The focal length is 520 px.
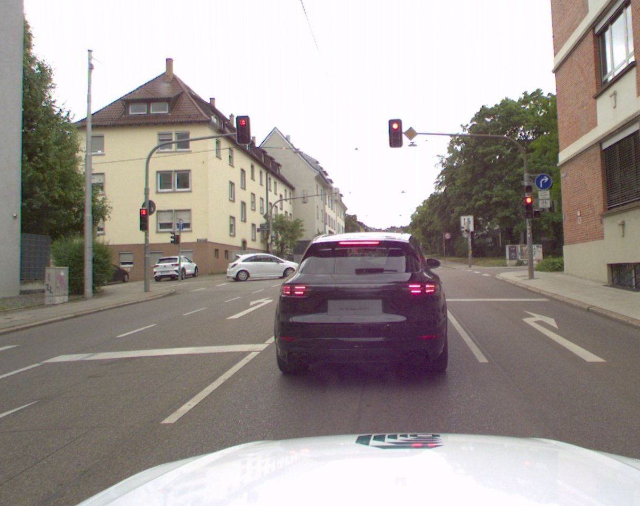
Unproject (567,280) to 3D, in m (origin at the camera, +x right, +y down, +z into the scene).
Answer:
(8.33, 0.93, 16.38)

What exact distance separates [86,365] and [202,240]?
31811 millimetres

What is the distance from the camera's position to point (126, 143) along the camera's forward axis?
132 ft

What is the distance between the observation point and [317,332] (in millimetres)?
5521

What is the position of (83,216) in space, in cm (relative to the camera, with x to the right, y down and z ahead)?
(-924, -149, 2225)

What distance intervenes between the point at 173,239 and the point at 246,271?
13408mm

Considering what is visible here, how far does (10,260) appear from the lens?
19087 mm

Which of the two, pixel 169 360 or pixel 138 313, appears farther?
pixel 138 313

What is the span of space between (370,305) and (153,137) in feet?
124

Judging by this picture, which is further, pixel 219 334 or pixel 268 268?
pixel 268 268

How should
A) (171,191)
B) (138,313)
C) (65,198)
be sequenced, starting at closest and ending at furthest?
(138,313)
(65,198)
(171,191)

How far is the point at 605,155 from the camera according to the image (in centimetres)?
1486

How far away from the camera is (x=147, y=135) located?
39.9 m

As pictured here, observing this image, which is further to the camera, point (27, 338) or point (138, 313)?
point (138, 313)

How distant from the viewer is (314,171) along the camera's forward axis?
6962 centimetres

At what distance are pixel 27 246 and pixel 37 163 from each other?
3.10m

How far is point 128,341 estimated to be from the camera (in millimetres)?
9609

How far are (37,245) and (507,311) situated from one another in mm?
17511

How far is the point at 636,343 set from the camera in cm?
712

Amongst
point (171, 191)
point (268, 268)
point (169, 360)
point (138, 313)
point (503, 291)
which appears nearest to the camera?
point (169, 360)

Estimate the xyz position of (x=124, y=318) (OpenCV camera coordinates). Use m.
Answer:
(-4.59, 1.54, 13.35)

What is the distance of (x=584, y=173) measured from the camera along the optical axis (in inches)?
641

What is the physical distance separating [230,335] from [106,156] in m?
35.0
